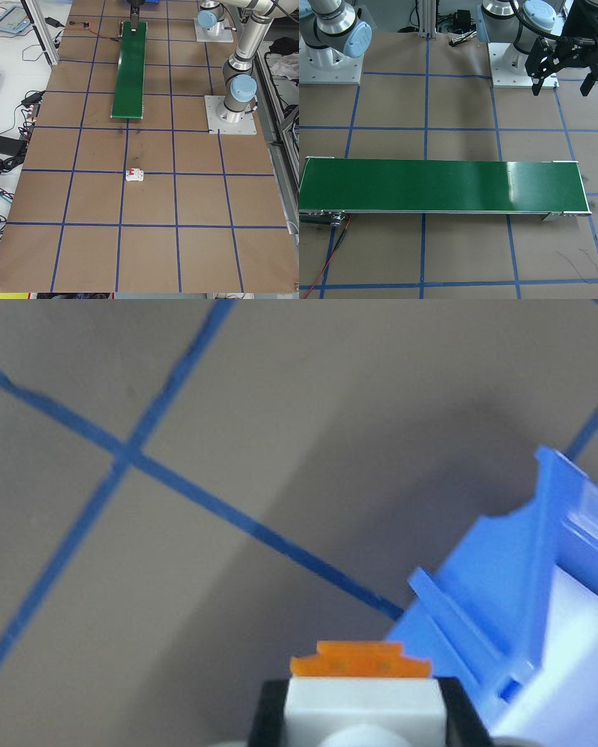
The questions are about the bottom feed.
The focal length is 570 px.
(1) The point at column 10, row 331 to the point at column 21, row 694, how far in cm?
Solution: 23.5 cm
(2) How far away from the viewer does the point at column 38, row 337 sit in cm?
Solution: 33.1 cm
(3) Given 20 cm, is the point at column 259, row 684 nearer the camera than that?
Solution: No
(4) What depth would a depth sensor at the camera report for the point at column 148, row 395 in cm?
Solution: 34.9 cm
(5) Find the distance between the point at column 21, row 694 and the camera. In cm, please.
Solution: 39.5 cm
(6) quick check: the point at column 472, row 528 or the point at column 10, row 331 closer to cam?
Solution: The point at column 10, row 331
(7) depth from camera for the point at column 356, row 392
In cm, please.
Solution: 36.2 cm
